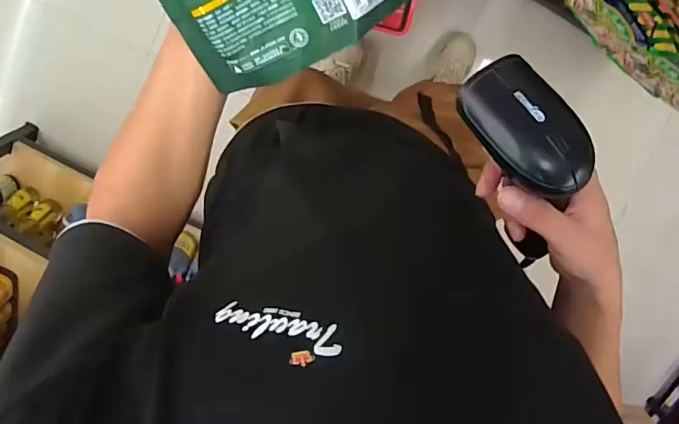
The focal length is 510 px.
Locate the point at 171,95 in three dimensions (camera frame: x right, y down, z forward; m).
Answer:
(-0.132, -0.089, 0.372)

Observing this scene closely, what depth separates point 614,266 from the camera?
340 millimetres

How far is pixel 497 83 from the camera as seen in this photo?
1.006ft

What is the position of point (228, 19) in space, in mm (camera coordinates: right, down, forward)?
(-79, -134, 330)

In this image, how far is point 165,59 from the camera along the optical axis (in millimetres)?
370

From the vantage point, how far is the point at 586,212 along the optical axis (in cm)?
32.5

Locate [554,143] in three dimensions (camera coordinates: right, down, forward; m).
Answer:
(0.134, -0.039, 0.292)

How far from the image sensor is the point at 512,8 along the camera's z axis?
123.8 centimetres

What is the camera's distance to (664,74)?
0.837 meters

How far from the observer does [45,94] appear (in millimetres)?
1514

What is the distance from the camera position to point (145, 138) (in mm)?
374

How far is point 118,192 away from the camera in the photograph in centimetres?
37.6
